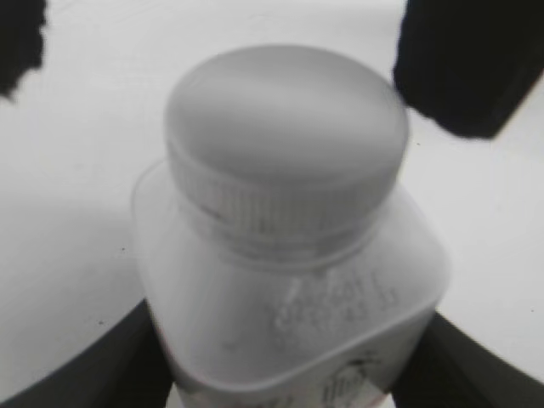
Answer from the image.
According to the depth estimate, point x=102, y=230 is one hundred seventy-five millimetres from the camera.
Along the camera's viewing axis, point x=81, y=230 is one hundred seventy-six millimetres out.
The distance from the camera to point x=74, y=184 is one hundred ninety-one millimetres.
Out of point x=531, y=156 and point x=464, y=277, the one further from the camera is point x=531, y=156.
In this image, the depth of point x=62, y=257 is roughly one hundred sixty-seven millimetres.
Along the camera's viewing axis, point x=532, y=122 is two hundred twenty-one millimetres out.
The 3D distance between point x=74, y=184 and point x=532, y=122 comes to two hundred thirty millimetres.
